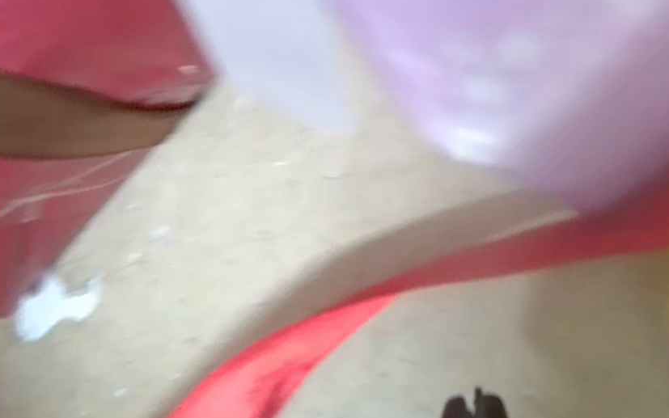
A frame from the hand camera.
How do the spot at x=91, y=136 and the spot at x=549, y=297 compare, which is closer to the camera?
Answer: The spot at x=549, y=297.
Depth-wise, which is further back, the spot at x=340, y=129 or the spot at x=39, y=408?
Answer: The spot at x=39, y=408.
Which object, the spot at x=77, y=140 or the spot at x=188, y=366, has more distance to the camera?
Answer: The spot at x=188, y=366.
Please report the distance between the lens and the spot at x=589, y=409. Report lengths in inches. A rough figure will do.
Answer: 4 inches.
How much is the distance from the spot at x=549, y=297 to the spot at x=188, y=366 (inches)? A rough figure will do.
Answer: 4 inches.
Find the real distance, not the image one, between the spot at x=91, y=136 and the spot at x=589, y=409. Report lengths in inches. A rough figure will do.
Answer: 5 inches.
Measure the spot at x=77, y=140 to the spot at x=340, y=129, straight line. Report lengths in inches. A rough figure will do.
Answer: 2 inches.
